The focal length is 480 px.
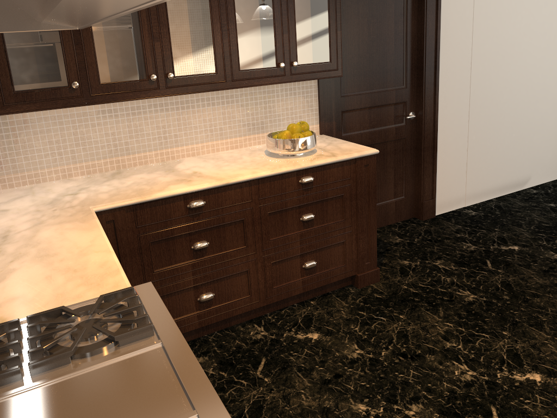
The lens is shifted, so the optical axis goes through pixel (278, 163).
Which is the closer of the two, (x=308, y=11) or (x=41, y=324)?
(x=41, y=324)

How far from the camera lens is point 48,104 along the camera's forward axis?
7.69 feet

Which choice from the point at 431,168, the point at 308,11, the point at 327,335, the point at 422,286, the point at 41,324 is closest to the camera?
the point at 41,324

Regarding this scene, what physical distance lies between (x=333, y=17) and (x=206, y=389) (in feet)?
8.14

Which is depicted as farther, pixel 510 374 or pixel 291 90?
pixel 291 90

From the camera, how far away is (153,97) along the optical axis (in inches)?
101

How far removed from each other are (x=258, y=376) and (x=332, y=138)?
1632 mm

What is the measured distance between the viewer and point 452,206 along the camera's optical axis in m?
4.34

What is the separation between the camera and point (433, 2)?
12.3ft

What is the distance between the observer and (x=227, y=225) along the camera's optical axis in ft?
8.56

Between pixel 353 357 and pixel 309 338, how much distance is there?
0.28 meters

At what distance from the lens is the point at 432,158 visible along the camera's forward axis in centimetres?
407

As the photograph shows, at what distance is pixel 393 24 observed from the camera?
3724 mm

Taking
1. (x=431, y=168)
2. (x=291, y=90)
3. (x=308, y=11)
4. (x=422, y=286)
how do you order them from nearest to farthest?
1. (x=308, y=11)
2. (x=422, y=286)
3. (x=291, y=90)
4. (x=431, y=168)

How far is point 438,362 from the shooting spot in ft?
7.88

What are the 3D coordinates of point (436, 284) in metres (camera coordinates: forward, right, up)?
(3.13, 1.03, -0.79)

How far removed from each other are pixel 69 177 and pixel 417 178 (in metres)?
2.76

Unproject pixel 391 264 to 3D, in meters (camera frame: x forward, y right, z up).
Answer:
(3.42, 0.81, -0.72)

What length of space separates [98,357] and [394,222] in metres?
3.32

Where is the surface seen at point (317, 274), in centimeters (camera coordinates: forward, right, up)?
(297, 24, -68)

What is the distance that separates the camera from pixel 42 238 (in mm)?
1896

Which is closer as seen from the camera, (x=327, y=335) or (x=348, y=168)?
(x=327, y=335)

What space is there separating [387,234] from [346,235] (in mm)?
1035
